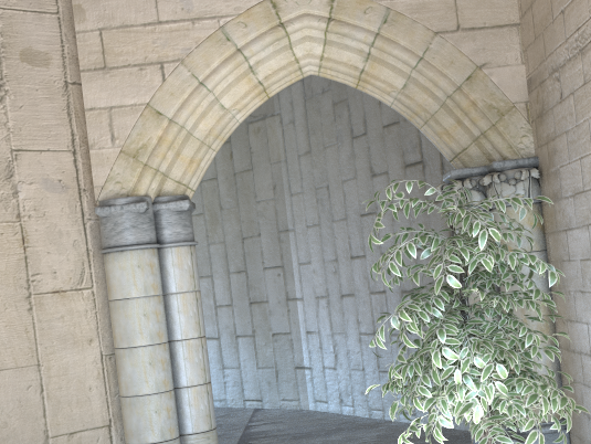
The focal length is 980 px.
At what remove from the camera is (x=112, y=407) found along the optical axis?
480 cm

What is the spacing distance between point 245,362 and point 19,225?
5.89 m

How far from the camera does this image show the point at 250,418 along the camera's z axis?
31.0ft

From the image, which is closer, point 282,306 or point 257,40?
point 257,40

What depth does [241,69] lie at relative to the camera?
190 inches

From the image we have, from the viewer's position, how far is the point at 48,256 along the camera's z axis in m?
4.68

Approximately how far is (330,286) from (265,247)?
3.86ft

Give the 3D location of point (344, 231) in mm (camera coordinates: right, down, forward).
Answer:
(433, 86, 8708)

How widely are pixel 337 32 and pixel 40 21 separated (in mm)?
1430

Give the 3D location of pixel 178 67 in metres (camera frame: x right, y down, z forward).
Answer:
(-0.56, -0.73, 4.76)

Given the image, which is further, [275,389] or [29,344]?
[275,389]

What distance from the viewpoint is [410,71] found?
481 centimetres

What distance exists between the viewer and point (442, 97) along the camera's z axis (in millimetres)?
4804

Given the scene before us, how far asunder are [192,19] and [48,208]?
3.73 feet

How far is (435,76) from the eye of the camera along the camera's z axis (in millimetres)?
4734

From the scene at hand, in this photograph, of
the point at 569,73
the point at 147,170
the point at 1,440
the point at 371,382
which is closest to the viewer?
the point at 569,73

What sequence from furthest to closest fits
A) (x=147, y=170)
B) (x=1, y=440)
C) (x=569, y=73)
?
(x=147, y=170) > (x=1, y=440) > (x=569, y=73)

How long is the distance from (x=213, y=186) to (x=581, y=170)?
6875 mm

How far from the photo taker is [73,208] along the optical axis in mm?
4802

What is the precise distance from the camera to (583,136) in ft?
12.7

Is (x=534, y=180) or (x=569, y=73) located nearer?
(x=569, y=73)

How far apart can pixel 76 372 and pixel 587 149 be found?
8.42 feet

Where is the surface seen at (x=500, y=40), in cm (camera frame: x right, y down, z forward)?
(99, -87, 475)
